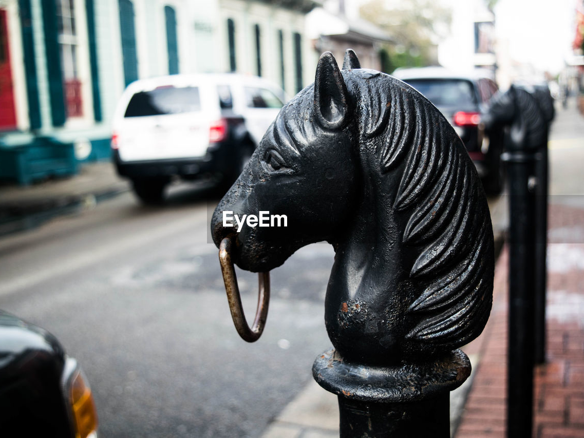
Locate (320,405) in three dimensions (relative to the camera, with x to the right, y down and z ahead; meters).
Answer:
(0.16, 1.04, 3.56)

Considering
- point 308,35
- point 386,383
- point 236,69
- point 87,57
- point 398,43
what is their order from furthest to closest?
1. point 398,43
2. point 308,35
3. point 236,69
4. point 87,57
5. point 386,383

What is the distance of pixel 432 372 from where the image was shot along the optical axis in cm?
116

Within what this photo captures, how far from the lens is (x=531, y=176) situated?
122 inches

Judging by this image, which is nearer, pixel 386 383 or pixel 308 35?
pixel 386 383

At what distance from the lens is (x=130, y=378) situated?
4.14 metres

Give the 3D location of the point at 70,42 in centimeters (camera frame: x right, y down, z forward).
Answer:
(-552, -440, 1600)

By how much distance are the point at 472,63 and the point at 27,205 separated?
28.5 metres

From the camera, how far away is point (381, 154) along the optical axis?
1.05m

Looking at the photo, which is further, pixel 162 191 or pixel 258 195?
pixel 162 191

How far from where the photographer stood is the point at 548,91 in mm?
3802

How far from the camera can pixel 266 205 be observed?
1.15 metres

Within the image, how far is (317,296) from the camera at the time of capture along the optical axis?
5664mm

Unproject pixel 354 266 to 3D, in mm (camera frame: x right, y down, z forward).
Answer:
(112, 86, 1146)

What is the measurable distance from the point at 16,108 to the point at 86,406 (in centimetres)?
1386

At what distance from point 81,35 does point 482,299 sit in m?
16.7

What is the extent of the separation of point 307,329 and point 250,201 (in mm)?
3794

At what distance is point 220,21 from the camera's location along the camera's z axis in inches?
891

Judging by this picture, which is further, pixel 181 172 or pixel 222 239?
pixel 181 172

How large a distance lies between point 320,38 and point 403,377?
32.8 meters

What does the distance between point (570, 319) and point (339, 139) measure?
3.93m

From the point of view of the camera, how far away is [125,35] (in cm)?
1721

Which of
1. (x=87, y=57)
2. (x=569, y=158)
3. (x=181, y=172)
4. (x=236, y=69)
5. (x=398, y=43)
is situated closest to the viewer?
(x=181, y=172)
